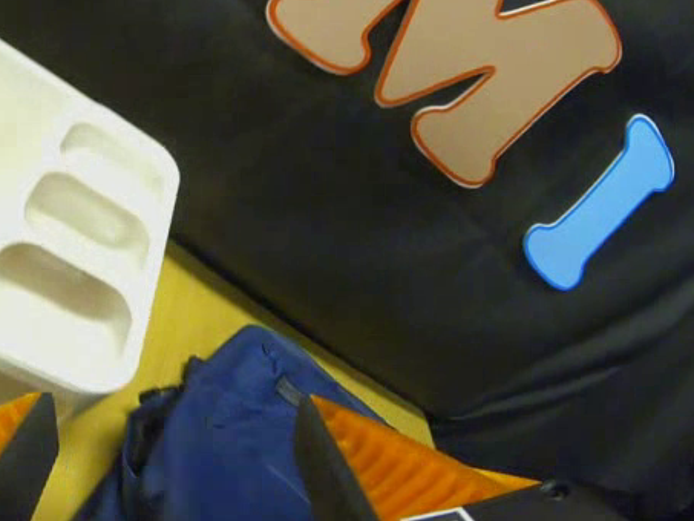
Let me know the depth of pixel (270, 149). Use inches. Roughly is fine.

That's 19 inches.

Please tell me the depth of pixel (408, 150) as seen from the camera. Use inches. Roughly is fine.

20 inches or so.

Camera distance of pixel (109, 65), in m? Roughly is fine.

It's about 0.40 meters away.

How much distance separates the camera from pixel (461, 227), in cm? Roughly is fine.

61 centimeters.

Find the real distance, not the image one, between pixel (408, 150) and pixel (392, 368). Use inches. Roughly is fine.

roughly 18 inches

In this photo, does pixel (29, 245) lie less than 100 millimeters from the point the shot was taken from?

No

